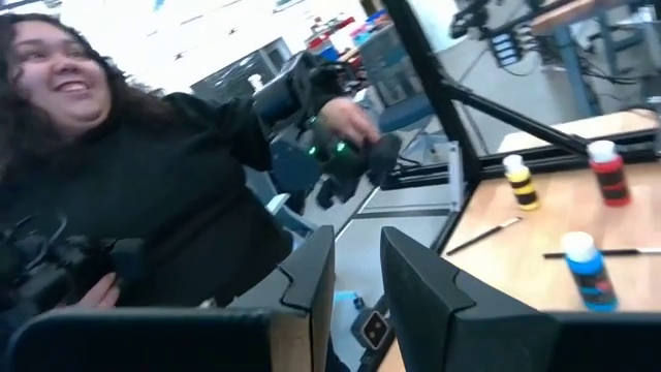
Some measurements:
distance gripper fingertips→the blue paint bottle at 584,256?
37.2 centimetres.
